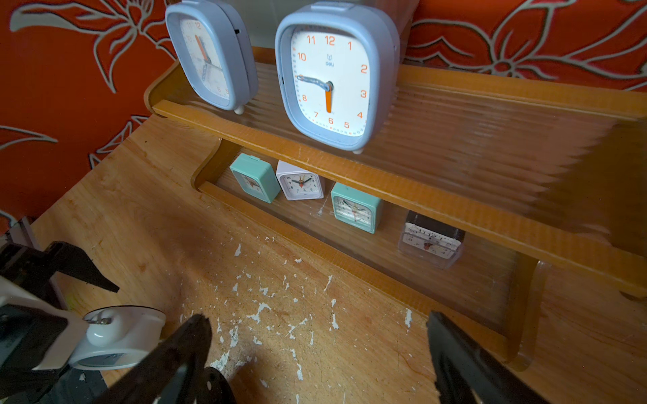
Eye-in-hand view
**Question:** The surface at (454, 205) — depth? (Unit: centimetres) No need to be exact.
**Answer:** Roughly 16 centimetres.

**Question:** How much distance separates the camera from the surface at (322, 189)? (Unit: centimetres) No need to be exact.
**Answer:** Roughly 34 centimetres.

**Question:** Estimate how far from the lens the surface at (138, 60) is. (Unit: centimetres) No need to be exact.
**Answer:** Roughly 59 centimetres.

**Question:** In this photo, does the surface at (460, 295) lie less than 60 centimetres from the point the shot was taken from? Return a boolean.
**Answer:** True

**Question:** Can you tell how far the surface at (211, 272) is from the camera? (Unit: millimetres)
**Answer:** Roughly 354 millimetres.

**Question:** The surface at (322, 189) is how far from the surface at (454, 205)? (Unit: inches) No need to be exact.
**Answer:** Roughly 8 inches.

